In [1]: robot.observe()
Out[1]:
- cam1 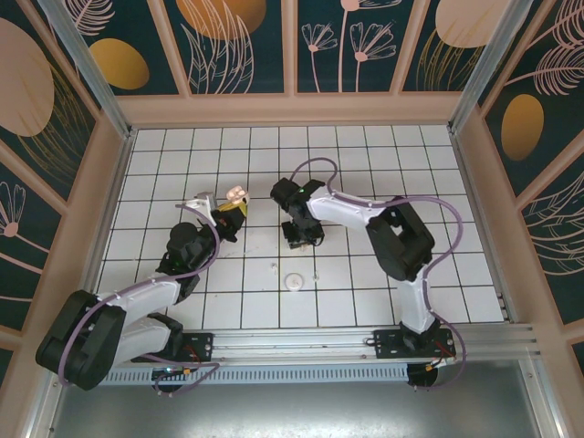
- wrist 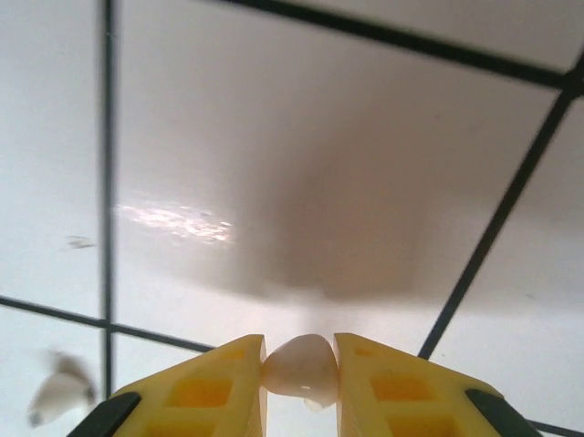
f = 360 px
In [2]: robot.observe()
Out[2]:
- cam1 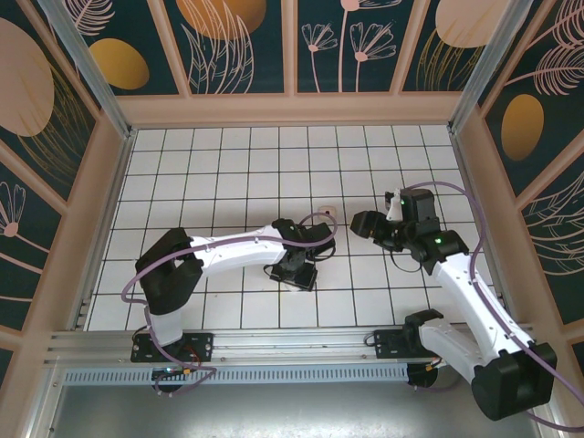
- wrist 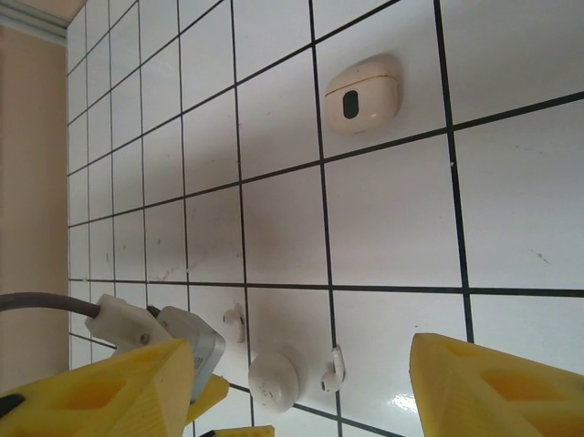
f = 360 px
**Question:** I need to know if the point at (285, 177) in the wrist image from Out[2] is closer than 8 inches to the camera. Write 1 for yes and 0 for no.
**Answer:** 0

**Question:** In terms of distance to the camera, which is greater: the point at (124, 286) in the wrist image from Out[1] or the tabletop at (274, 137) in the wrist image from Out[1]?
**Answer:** point at (124, 286) in the wrist image from Out[1]

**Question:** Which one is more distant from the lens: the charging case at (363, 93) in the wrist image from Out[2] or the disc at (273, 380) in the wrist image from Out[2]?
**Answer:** disc

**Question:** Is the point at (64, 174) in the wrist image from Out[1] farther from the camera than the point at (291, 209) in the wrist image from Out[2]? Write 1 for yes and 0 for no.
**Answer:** 0

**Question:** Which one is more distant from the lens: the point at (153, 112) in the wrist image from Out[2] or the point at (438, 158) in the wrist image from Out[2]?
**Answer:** point at (153, 112) in the wrist image from Out[2]

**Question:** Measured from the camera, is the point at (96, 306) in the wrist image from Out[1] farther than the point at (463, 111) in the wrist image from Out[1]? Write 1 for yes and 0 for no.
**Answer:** 1

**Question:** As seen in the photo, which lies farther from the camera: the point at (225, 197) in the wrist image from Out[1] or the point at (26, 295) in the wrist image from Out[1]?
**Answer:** point at (26, 295) in the wrist image from Out[1]

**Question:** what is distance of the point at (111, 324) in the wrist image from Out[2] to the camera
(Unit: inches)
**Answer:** 7.6

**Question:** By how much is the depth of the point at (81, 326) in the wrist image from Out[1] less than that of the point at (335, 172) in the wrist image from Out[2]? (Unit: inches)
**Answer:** 6.4

